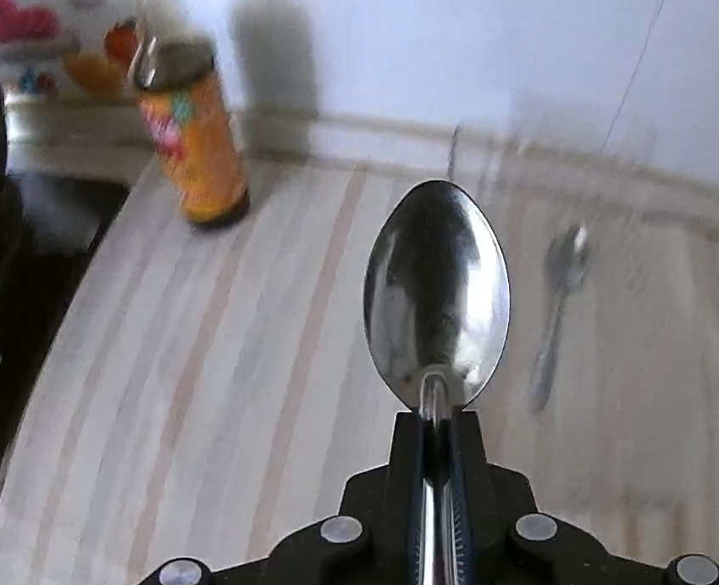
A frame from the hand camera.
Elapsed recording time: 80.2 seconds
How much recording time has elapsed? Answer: 80.2 seconds
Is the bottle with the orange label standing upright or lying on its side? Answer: The bottle is standing upright.
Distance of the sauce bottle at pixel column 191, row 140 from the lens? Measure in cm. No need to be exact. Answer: around 35 centimeters
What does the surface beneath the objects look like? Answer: It is a pale surface with grey and pinkish stripes.
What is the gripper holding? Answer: The gripper is holding a shiny metal spoon.
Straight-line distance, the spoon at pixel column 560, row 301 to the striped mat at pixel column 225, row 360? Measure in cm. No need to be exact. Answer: around 27 centimeters
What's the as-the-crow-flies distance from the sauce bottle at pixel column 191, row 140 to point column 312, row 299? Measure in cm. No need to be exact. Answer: around 16 centimeters
